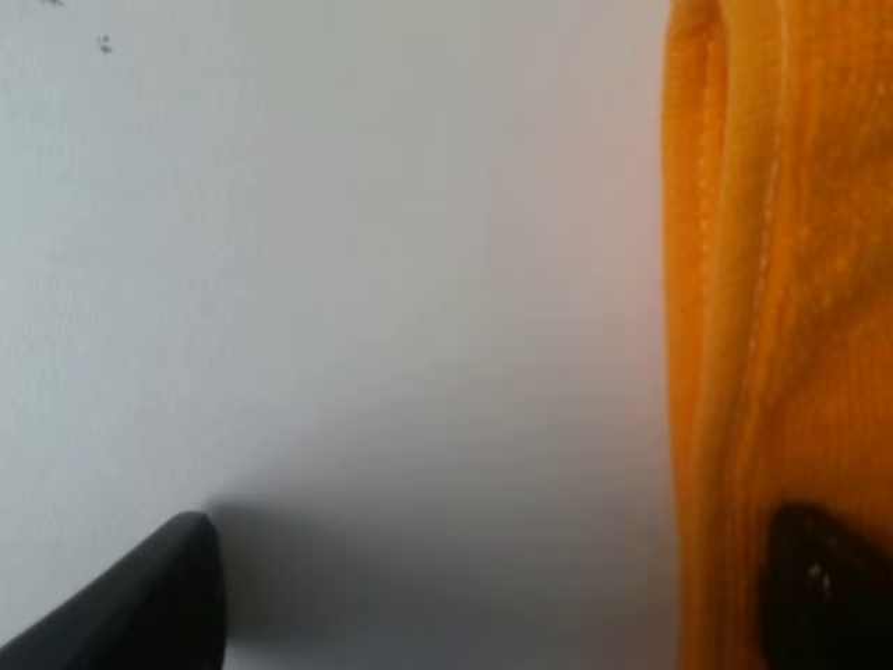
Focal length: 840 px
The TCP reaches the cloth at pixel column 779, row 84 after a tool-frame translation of 35 mm to the right, 64 mm up and 3 mm forward.
